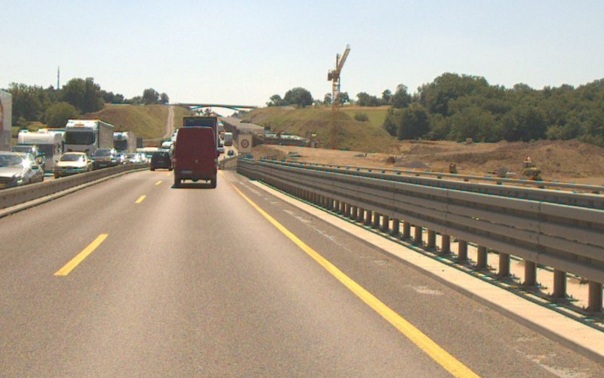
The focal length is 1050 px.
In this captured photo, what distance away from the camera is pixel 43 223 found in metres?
22.6

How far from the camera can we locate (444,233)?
16454 millimetres

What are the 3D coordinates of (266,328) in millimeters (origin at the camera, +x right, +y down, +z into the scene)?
(-326, 1195, 9464)

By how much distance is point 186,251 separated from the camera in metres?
16.8

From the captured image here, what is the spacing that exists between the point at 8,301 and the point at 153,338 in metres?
2.68

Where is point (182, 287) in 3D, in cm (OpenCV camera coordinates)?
(-140, 110, 1218)

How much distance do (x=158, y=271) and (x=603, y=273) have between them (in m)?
6.20

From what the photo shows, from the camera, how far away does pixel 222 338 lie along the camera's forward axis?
8.89m

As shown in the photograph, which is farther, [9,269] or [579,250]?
[9,269]

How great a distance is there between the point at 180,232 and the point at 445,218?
6768 millimetres

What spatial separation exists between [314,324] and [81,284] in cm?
383

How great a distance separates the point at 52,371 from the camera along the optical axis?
24.3ft

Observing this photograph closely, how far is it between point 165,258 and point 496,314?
248 inches

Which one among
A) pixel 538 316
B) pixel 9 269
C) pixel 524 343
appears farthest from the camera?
pixel 9 269

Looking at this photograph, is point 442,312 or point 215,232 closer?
point 442,312

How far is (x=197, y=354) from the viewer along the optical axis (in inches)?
319

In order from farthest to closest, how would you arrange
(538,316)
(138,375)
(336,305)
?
(336,305) → (538,316) → (138,375)

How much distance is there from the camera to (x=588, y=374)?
7867 mm

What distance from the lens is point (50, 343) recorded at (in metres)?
8.48

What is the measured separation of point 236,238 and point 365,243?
98.5 inches

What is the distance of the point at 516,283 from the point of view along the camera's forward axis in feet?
41.5

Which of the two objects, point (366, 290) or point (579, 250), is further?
point (366, 290)

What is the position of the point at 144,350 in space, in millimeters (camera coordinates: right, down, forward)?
(-1248, 1216, 8234)
